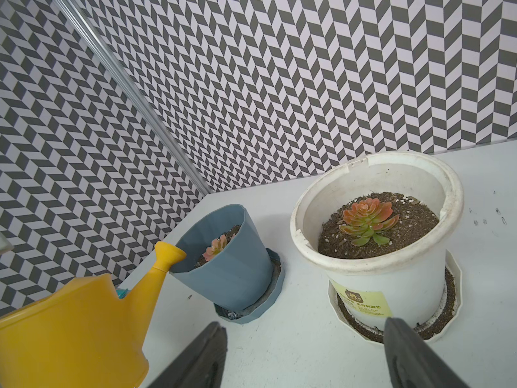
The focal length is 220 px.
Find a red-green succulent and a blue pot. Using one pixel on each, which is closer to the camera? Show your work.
Red-green succulent: at (368, 221), depth ≈ 24.0 cm
Blue pot: at (232, 279), depth ≈ 29.9 cm
Comparison: 24.0 < 29.9
Answer: red-green succulent
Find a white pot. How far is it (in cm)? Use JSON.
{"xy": [396, 282], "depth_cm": 18.0}
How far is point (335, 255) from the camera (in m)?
0.239
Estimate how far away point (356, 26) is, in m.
0.389
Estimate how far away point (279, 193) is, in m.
0.613
